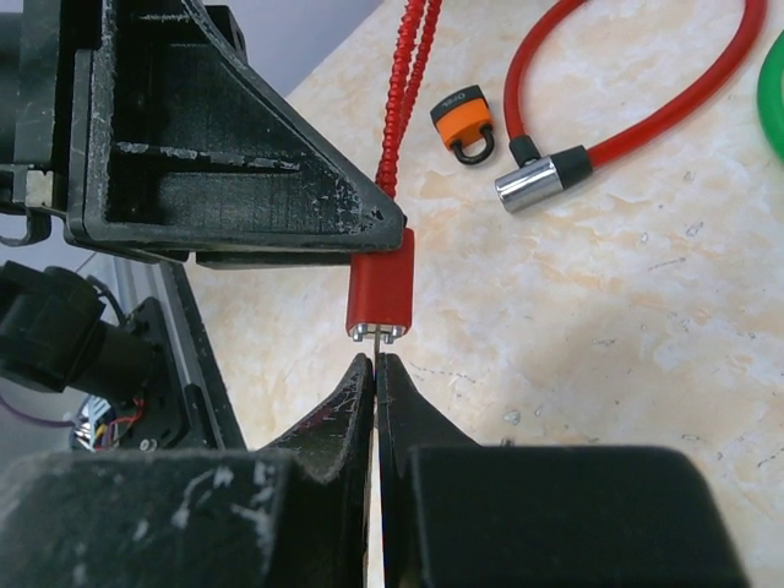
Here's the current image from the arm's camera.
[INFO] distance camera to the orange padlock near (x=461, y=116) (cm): 38.1
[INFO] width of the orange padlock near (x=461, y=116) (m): 0.042
